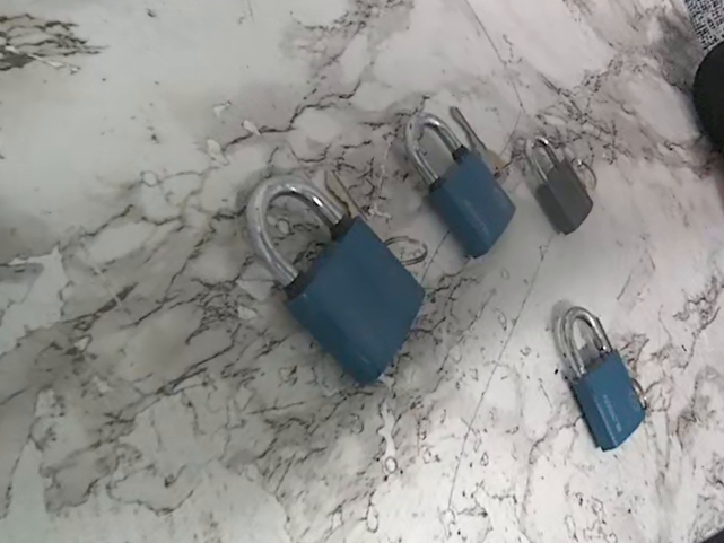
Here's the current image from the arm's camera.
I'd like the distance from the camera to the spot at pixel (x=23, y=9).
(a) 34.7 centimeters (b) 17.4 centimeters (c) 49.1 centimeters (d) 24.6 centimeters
d
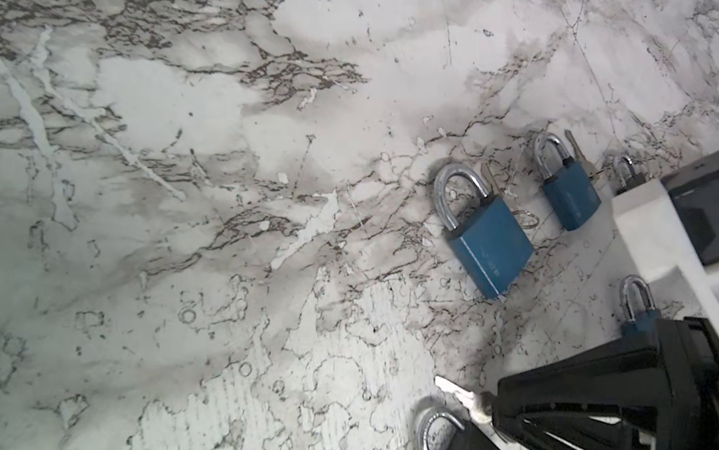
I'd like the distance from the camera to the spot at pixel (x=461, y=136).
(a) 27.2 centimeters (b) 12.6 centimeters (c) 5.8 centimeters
a
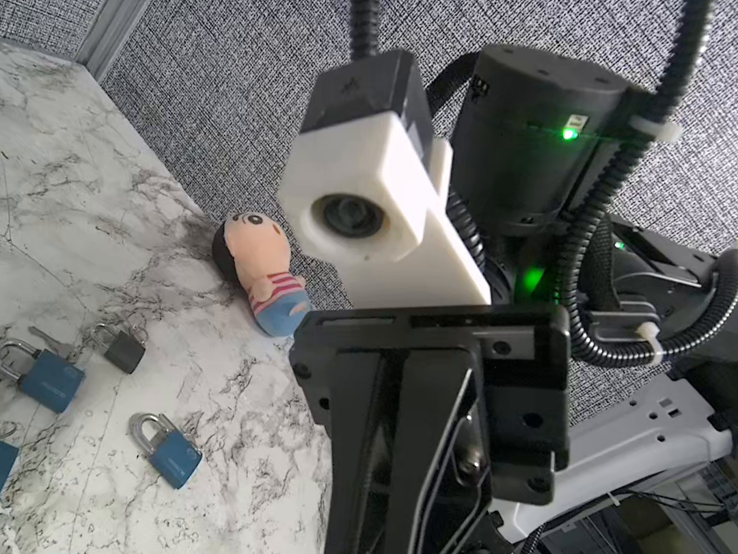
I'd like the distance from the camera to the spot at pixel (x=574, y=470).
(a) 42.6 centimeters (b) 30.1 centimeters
a
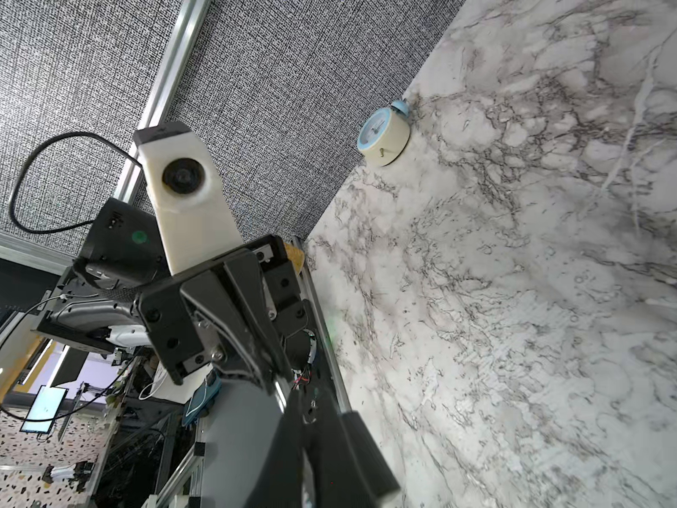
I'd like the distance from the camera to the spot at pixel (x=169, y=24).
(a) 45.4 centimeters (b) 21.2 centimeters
a
